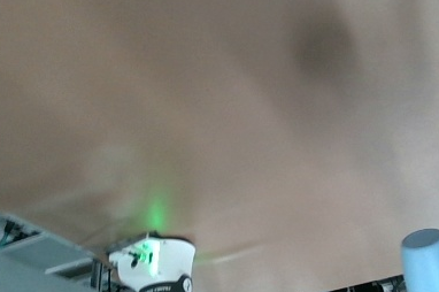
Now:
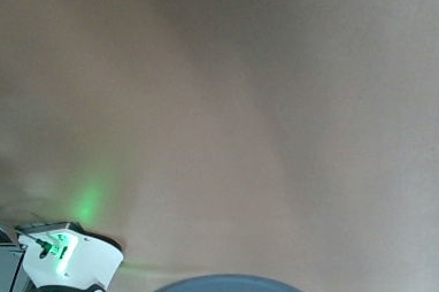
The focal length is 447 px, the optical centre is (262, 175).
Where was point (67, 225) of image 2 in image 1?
[147, 235]
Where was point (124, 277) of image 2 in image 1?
[198, 268]
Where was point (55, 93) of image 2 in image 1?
[137, 133]
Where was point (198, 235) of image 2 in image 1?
[253, 213]
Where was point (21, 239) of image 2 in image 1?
[111, 257]
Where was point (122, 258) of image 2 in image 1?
[194, 250]
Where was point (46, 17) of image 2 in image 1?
[130, 83]
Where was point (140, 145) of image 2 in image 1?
[202, 154]
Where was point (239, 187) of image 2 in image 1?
[281, 166]
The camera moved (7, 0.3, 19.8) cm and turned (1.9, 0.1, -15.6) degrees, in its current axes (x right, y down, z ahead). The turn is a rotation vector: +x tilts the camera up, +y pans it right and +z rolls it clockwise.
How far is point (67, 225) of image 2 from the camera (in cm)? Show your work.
In image 1: (147, 235)
Lens distortion: small
With the camera's turn undone = (147, 235) rotated by (-1.9, -0.1, 15.6) degrees = (132, 217)
Parallax in x = 132 - 67 = 65 px
Pixels from centre = 132 - 262 = -130 px
Depth = (focal length × move right - pixels from centre × move ahead) / parallax = (447 × 7 - (-130) × 19.8) / 65 = (3129 - (-2574)) / 65 = 5703 / 65 = 87.7 cm
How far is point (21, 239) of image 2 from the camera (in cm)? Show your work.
In image 1: (111, 257)
Lens distortion: small
With the camera's turn undone = (111, 257) rotated by (-1.9, -0.1, 15.6) degrees = (91, 228)
Parallax in x = 91 - 21 = 70 px
Pixels from centre = 91 - 262 = -171 px
Depth = (focal length × move right - pixels from centre × move ahead) / parallax = (447 × 7 - (-171) × 19.8) / 70 = (3129 - (-3385.8)) / 70 = 6514.8 / 70 = 93.1 cm
